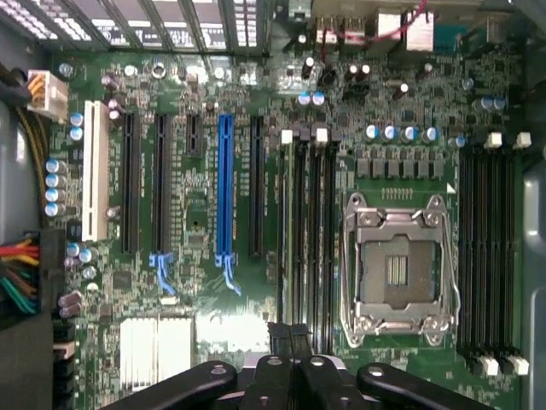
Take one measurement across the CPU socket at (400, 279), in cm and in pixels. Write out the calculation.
Physical span ≈ 8.4 cm
Edges: (400, 208), (400, 333)
Span in the image = 333 − 208 = 125 px
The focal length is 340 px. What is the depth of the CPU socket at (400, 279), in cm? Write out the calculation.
Depth = focal length × physical span ÷ span in the image = 340 × 8.4 ÷ 125 = 22.8 cm
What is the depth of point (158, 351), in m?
0.213
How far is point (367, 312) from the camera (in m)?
0.223
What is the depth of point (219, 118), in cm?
21.4
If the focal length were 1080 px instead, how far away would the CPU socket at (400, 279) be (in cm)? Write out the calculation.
Depth = focal length × physical span ÷ span in the image = 1080 × 8.4 ÷ 125 = 72.6 cm
